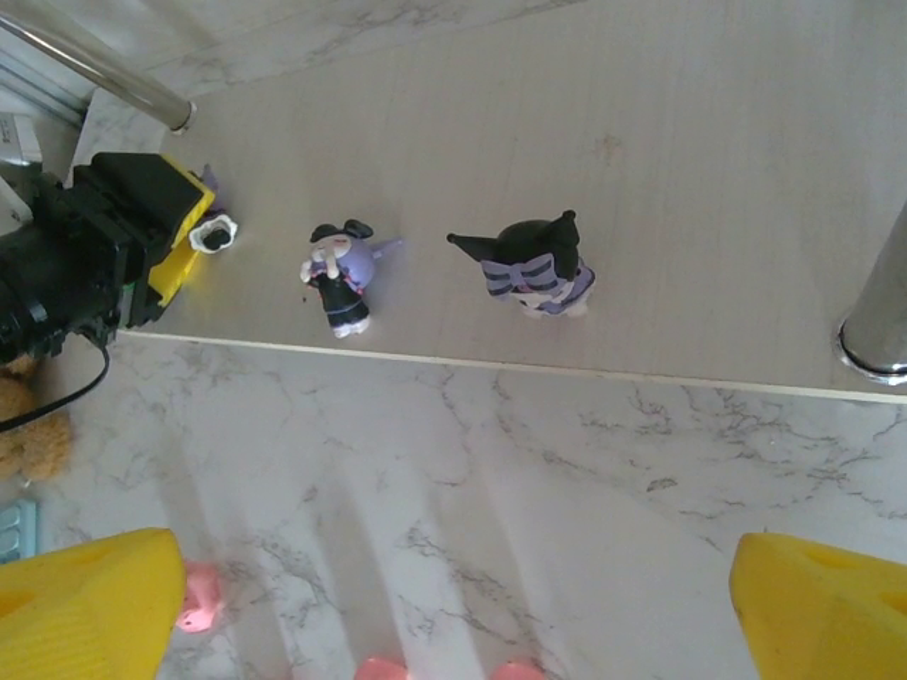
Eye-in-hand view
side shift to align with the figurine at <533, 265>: Right by 1 inch
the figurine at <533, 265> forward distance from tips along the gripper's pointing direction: 5 inches
